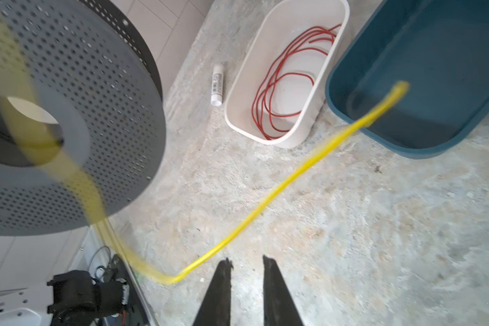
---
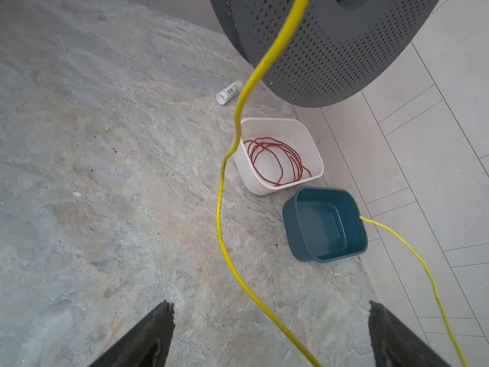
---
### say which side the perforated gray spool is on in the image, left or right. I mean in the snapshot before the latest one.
Left.

